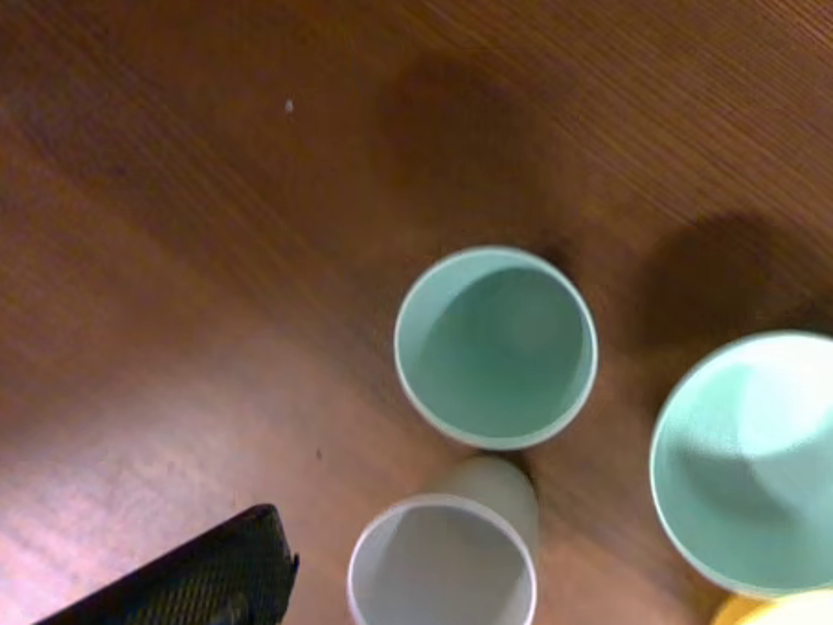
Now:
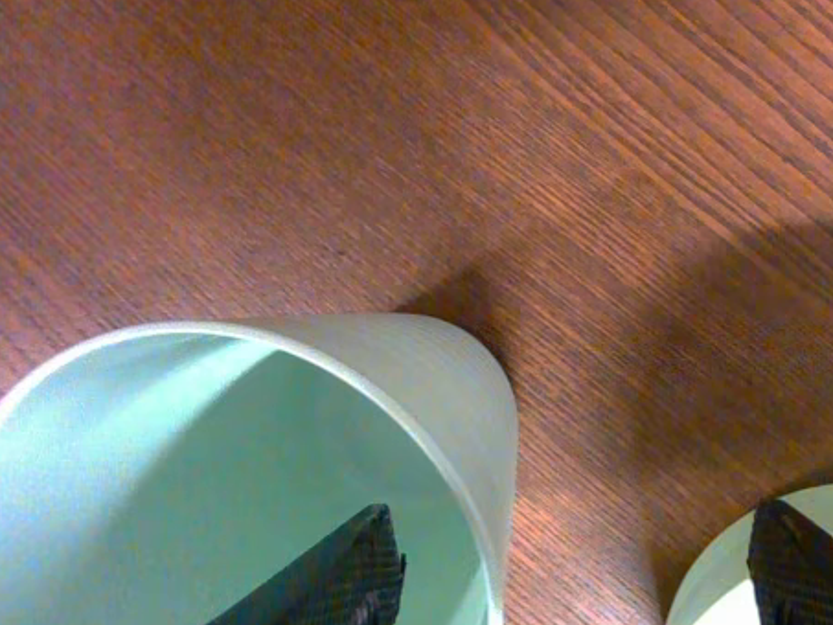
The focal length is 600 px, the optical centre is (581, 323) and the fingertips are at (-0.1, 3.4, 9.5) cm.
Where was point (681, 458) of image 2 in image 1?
[667, 343]
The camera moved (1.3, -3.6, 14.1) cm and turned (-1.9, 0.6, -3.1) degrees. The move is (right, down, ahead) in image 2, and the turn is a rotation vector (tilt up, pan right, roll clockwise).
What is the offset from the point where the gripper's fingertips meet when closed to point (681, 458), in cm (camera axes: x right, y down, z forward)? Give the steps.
In image 1: (667, 343)
Lens distortion: small
With the camera's turn undone = (667, 343) rotated by (1.9, -0.6, 3.1) degrees = (660, 328)
Disparity in y = 328 - 458 = -130 px
Pixels from centre = 328 - 323 = 5 px
Depth = (focal length · move down - pixels from centre · move ahead) / disparity = (600 · (-3.6) - 5 · 14.1) / (-130) = (-2160 - 70.5) / (-130) = -2230.5 / (-130) = 17.2 cm
Right of the camera = (x - centre x) · depth / focal length = (681 - 581) · 17.2 / 600 = 2.9 cm
Down from the camera = (y - centre y) · depth / focal length = (458 - 323) · 17.2 / 600 = 3.9 cm
Offset = (right, down, depth) - fingertips = (2.9, 3.9, 17.2) - (-0.1, 3.4, 9.5) = (3.0, 0.5, 7.7) cm
If I closed now, would that point be between the fingertips? no
